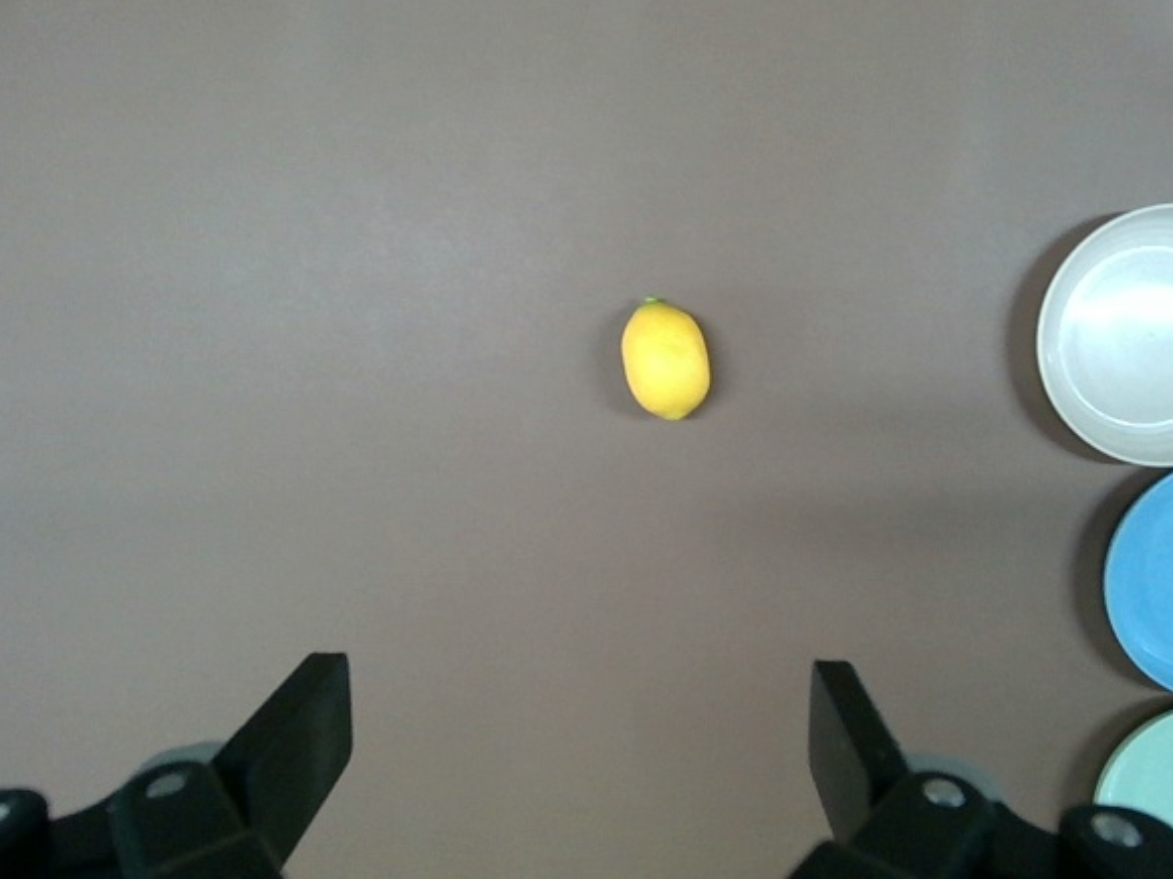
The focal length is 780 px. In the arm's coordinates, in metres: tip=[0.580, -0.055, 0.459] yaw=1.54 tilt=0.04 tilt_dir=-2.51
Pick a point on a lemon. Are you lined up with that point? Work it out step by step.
Lemon: at (668, 357)
Where the gripper would land: (633, 448)
Gap right in the picture ≈ 0.027 m
Gap up in the picture ≈ 0.072 m
Picture right, in the arm's axes = (cos(yaw), sin(yaw)) = (cos(1.54), sin(1.54)) = (0.031, 1.000)
Picture up, in the arm's axes = (-sin(yaw), cos(yaw)) = (-1.000, 0.031)
Move = gap right * picture right + gap up * picture up = 0.027 * (0.031, 1.000) + 0.072 * (-1.000, 0.031) = (-0.071, 0.029) m
Goal = tip + move = (0.580, -0.055) + (-0.071, 0.029) = (0.509, -0.026) m
Length of the move = sqrt((-0.071)^2 + 0.029^2) = 0.077 m
Lined up (within 0.02 m)? 0.077 >= 0.02, so no
